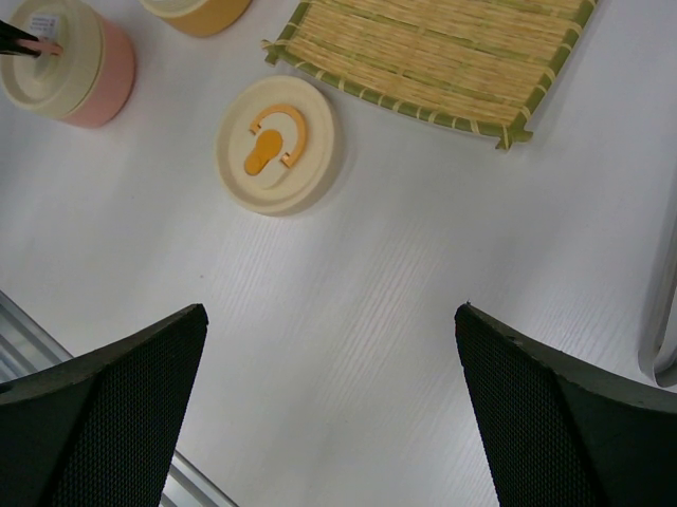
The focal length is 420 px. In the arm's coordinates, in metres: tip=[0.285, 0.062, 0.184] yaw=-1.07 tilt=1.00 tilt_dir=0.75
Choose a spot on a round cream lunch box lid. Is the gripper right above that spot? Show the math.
Round cream lunch box lid: pixel (48, 85)
Where the gripper would land: (411, 301)
Error right in the picture: about -0.327 m
Error up in the picture: about 0.196 m
Picture right, in the arm's axes = (cos(yaw), sin(yaw)) = (cos(-1.07), sin(-1.07)) = (0.480, -0.877)
Picture up, in the arm's axes = (-sin(yaw), cos(yaw)) = (0.877, 0.480)
Move = error right * picture right + error up * picture up = -0.327 * (0.480, -0.877) + 0.196 * (0.877, 0.480) = (0.015, 0.381) m
Target = tip + move = (0.285, 0.062) + (0.015, 0.381) = (0.300, 0.443) m
Length of the move = sqrt(0.015^2 + 0.381^2) = 0.381 m
Lined up (within 0.02 m)? 0.381 >= 0.02, so no
